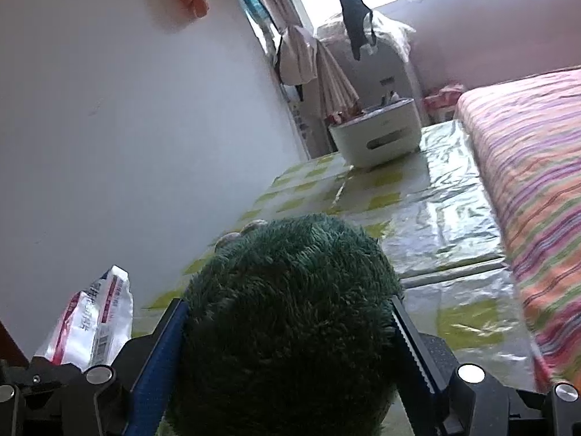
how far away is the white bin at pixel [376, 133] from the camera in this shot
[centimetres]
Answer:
74.3cm
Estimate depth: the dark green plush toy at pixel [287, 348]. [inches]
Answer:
3.5in
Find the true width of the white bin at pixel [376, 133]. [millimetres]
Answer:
117mm
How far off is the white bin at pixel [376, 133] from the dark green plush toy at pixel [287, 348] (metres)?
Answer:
0.720m
